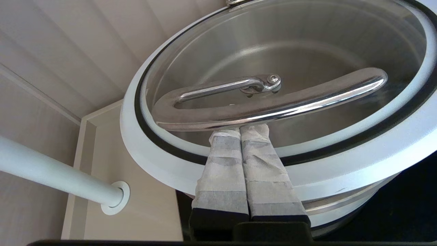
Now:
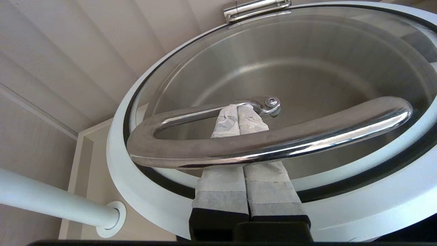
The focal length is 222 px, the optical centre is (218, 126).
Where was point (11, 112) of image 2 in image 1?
[16, 95]
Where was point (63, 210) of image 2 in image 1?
[69, 185]
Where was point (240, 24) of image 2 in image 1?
[240, 7]
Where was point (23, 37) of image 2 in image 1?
[27, 20]
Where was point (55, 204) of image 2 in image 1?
[63, 179]
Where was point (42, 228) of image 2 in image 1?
[49, 208]
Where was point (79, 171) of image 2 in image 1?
[82, 154]
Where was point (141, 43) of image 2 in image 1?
[144, 28]
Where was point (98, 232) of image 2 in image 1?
[102, 209]
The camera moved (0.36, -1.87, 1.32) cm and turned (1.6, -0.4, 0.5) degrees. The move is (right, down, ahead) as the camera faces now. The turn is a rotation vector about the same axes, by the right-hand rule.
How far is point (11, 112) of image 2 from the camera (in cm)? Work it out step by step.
Match in image 1: (16, 95)
Lens distortion: small
Corrected for the turn = (16, 95) rotated by (-1.6, 0.4, -0.5) degrees = (19, 103)
Parallax in y = 103 - 112 = -9 px, too small to triangulate
Depth: about 41.0 cm
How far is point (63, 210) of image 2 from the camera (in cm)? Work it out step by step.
Match in image 1: (69, 185)
Lens distortion: small
Corrected for the turn = (69, 185) rotated by (-1.6, 0.4, -0.5) degrees = (71, 193)
Parallax in y = 193 - 210 = -17 px
Pixels from centre = 193 - 126 = 67 px
Depth = (focal length * move down - pixels from centre * move ahead) / parallax = (222 * (-1.87) - 67 * 1.32) / (-17) = (-415.14 - 88.44) / (-17) = -503.58 / (-17) = 29.6 cm
